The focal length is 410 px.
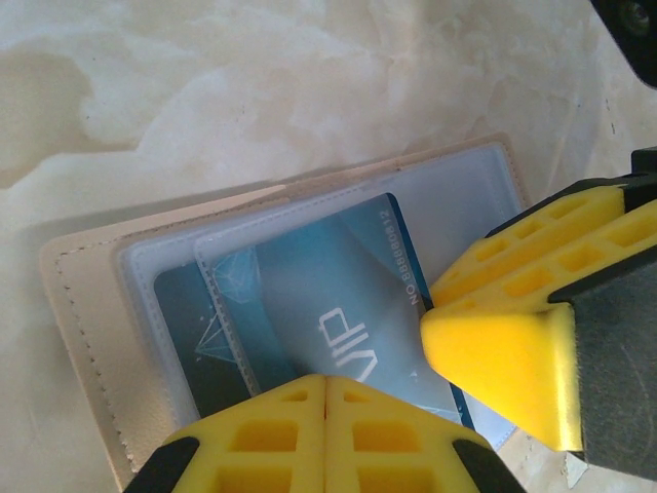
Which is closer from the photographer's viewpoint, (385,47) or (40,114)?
(40,114)

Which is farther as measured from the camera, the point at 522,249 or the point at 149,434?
the point at 522,249

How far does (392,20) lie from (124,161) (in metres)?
0.11

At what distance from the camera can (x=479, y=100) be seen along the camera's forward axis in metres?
0.17

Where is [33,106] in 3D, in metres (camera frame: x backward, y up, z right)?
(-0.086, 0.031, -0.062)

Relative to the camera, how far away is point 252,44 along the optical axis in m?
0.12

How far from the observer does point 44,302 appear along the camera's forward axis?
8.2cm

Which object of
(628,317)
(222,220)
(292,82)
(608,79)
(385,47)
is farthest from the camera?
(608,79)

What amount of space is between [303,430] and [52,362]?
0.05m

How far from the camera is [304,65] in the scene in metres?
0.12

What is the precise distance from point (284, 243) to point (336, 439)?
1.87 inches

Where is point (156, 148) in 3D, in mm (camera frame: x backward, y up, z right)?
(-98, 25, -40)

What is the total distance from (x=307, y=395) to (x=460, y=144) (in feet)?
0.38

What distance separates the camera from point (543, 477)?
0.15 metres

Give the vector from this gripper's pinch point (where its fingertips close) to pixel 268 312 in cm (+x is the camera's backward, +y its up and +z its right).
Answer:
(0.1, 2.0, -1.3)

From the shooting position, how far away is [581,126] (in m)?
0.20

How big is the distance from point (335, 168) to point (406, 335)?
2.10 inches

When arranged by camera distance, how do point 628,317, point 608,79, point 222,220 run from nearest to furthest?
point 628,317
point 222,220
point 608,79

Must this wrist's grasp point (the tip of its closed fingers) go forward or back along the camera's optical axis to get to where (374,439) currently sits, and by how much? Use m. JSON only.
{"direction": "back", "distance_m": 0.022}

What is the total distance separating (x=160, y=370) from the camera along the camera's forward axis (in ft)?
0.28

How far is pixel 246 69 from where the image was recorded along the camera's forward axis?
113 mm

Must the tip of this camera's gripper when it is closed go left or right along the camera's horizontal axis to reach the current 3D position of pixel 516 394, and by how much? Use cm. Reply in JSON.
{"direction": "right", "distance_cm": 4.2}

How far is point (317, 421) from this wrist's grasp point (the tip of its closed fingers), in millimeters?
25

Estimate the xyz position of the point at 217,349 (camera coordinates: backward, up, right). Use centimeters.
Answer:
(-8.7, -2.1, -2.3)

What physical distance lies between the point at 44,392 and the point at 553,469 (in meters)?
0.17

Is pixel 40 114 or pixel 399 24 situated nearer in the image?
pixel 40 114

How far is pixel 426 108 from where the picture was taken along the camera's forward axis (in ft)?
0.48
